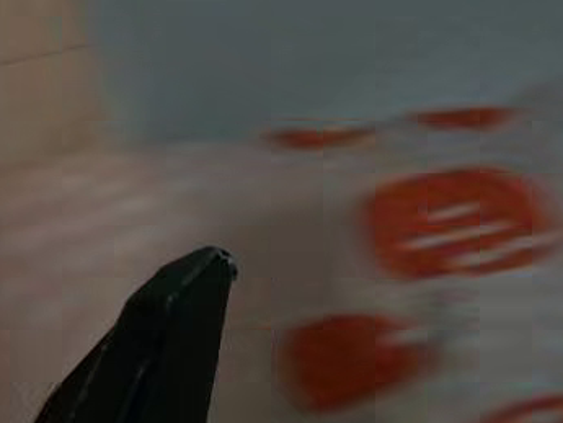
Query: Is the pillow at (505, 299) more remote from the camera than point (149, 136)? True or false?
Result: false
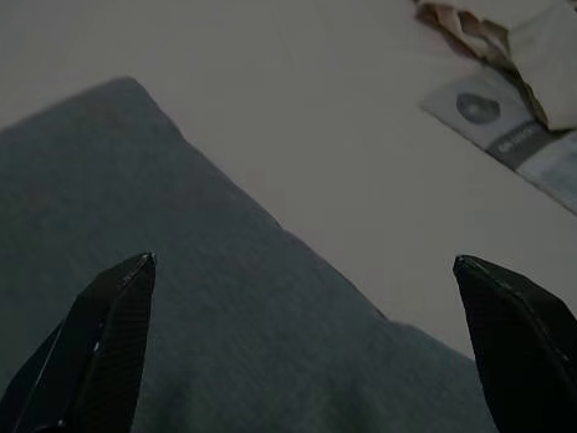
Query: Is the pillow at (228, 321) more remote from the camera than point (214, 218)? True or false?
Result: false
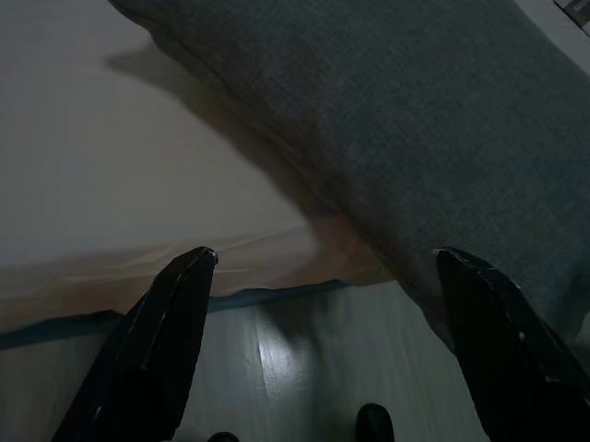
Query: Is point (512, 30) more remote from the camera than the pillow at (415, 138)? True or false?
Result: true
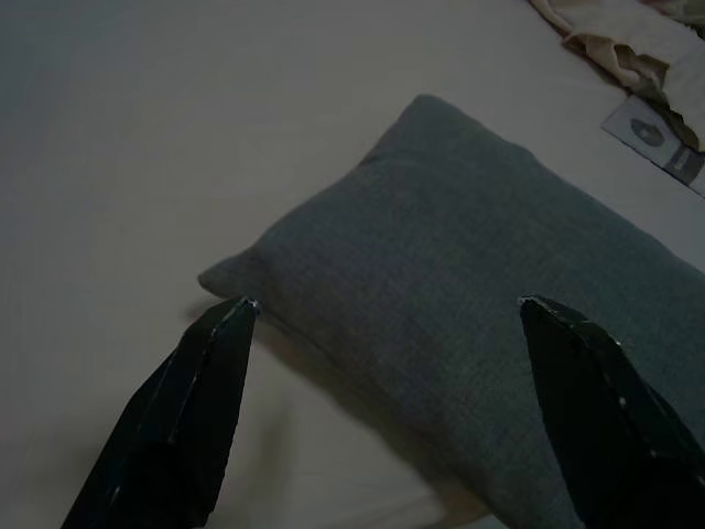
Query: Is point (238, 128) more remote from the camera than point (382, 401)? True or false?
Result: true
